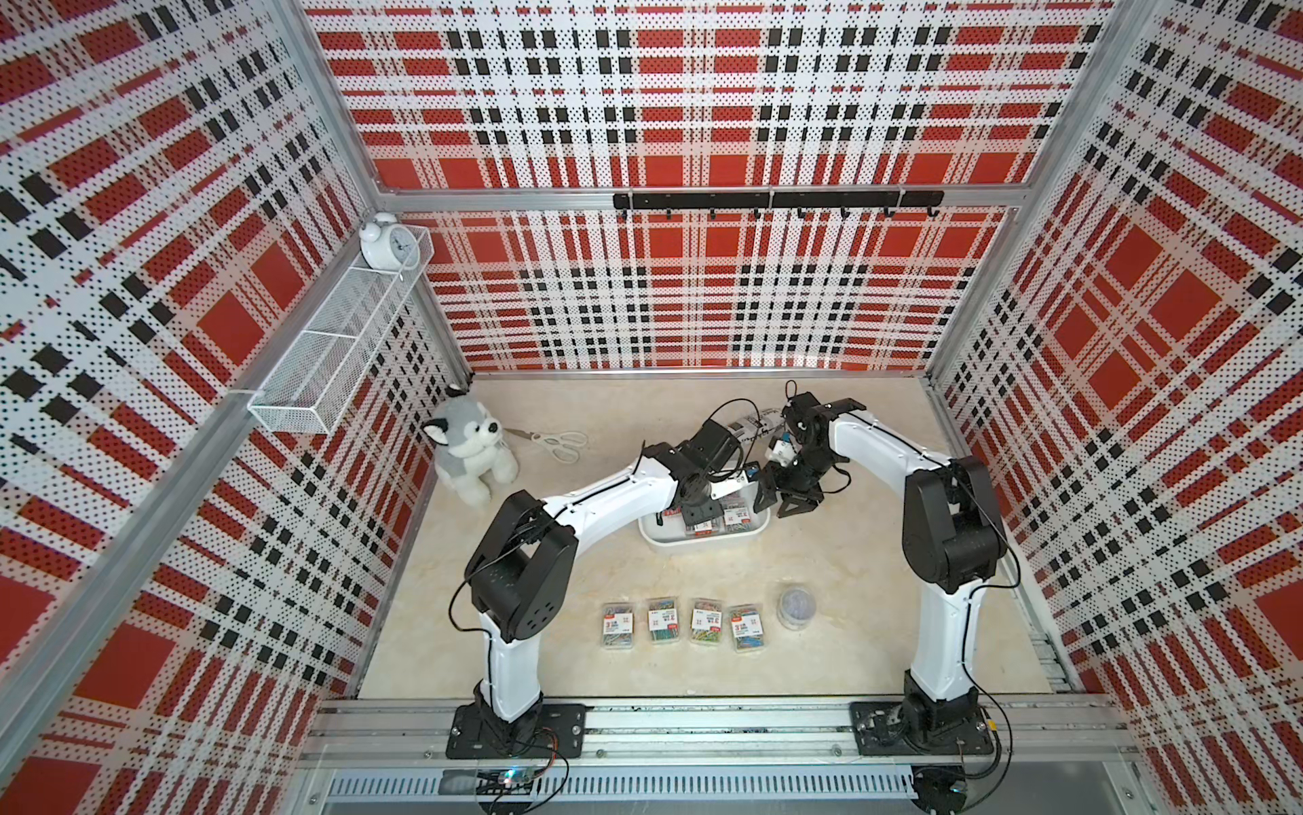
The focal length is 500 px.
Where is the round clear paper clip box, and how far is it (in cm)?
(797, 604), 84.6 cm
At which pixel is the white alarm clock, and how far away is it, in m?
(385, 244), 0.810 m
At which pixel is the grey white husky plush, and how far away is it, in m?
(474, 457), 0.936 m
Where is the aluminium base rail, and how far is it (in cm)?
(723, 728), 76.2 cm
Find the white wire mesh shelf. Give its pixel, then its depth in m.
(309, 387), 0.698 m
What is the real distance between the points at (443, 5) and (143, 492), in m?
0.732
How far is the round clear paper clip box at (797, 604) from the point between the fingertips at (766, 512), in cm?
16.9
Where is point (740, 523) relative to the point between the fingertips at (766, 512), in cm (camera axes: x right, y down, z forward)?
-4.7, 2.4, 1.4
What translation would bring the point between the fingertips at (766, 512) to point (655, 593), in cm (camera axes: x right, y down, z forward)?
-20.6, 13.8, -4.1
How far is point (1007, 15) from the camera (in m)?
0.729
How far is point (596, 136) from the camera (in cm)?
84.9
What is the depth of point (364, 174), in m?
0.863
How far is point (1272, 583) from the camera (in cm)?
56.6
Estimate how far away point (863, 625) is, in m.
0.861
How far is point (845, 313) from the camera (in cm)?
116.8
